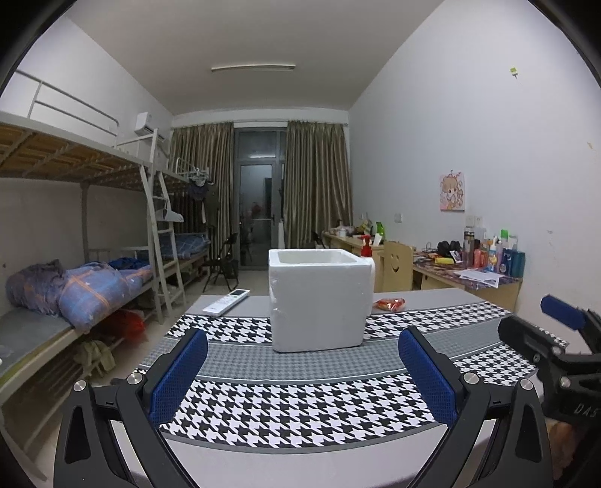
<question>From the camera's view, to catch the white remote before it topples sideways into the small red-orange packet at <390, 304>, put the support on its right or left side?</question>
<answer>Right.</answer>
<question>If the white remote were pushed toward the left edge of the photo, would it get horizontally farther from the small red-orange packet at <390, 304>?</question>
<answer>Yes.</answer>
